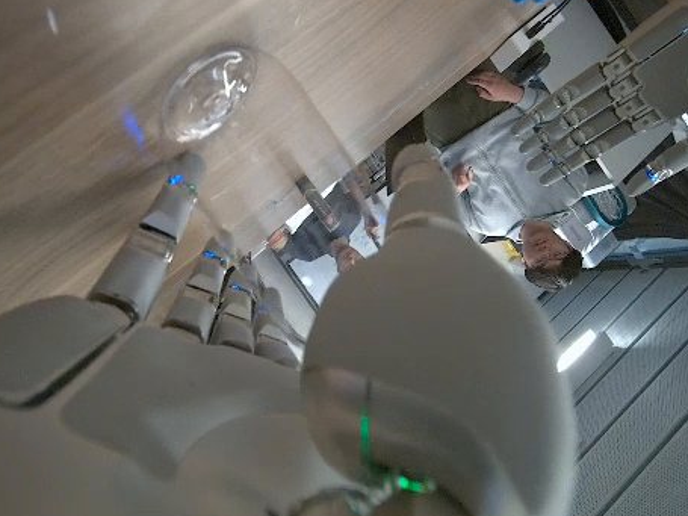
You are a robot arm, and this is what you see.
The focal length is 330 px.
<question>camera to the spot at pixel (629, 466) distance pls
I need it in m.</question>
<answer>1.56 meters</answer>
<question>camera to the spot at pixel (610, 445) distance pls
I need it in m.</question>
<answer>1.68 meters</answer>
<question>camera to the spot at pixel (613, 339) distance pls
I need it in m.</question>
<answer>2.16 meters</answer>
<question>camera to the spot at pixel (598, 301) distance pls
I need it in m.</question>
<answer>2.52 meters</answer>
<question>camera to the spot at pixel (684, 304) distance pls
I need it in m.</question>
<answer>2.06 meters</answer>
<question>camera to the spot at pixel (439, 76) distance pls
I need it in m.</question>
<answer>0.48 meters</answer>
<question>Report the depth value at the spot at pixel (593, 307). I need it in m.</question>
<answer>2.49 meters</answer>
